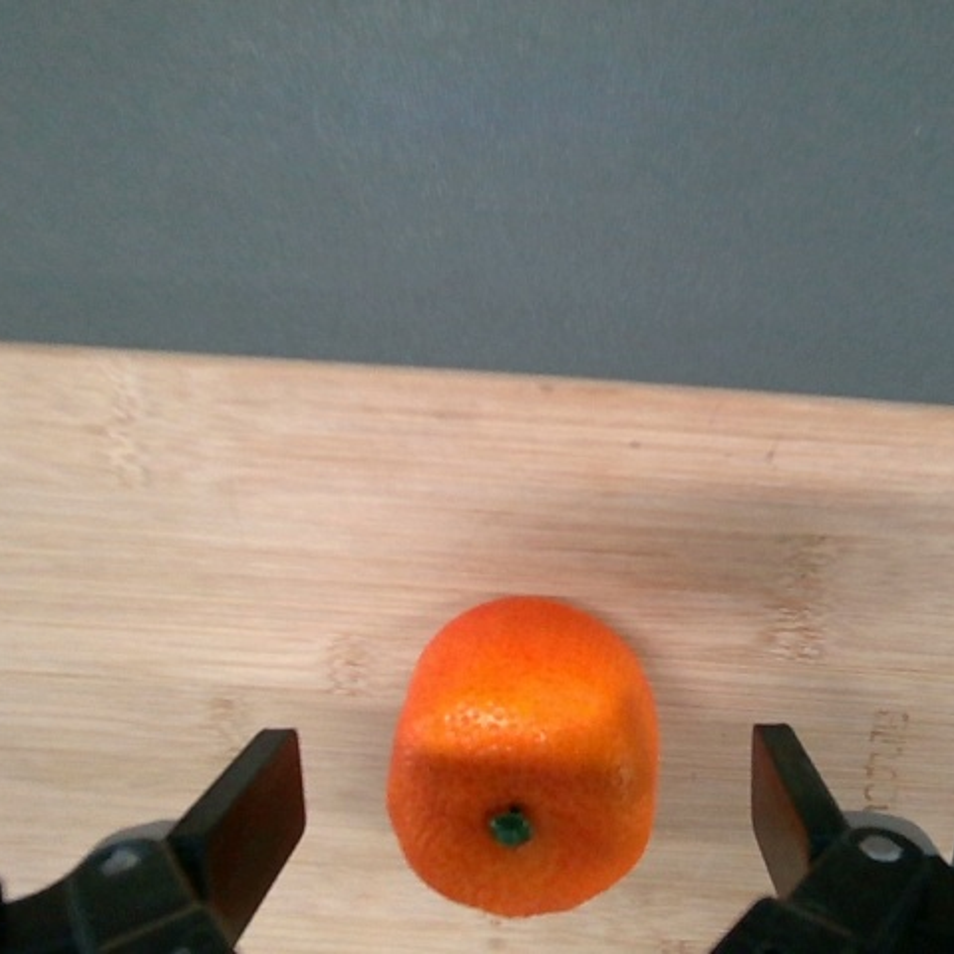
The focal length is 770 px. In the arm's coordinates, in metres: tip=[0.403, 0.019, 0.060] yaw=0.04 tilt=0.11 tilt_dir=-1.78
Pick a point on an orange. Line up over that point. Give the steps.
Orange: at (525, 780)
Spot straight below the gripper: (530, 776)
Gap right in the picture ≈ -0.001 m
Gap up in the picture ≈ -0.001 m
Picture right, in the arm's axes = (cos(yaw), sin(yaw)) = (cos(0.04), sin(0.04)) = (0.999, 0.040)
Picture up, in the arm's axes = (-sin(yaw), cos(yaw)) = (-0.040, 0.999)
Move = gap right × picture right + gap up × picture up = -0.001 × (0.999, 0.040) + (-0.001) × (-0.040, 0.999) = (-0.001, -0.001) m
Goal = tip + move = (0.403, 0.019) + (-0.001, -0.001) = (0.402, 0.018) m
Length of the move = √((-0.001)² + (-0.001)²) = 0.001 m
Lined up before moving (within 0.02 m)? 0.001 < 0.02, so yes
